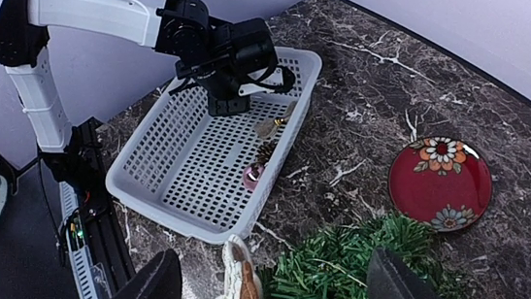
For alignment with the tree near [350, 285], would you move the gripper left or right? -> Right.
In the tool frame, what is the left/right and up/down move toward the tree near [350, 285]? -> 46 millimetres right, 90 millimetres down.
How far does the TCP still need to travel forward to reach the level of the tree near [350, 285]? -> 49 millimetres.
